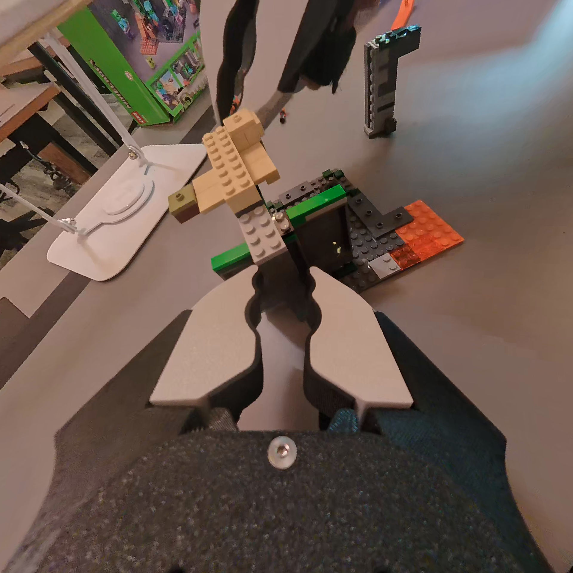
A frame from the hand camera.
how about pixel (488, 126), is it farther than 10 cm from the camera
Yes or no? Yes
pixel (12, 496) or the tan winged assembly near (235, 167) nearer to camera The tan winged assembly near (235, 167)
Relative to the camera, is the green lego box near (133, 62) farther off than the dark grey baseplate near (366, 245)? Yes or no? Yes
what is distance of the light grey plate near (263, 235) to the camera 11.6 cm
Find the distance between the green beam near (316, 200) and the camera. 12.9 cm
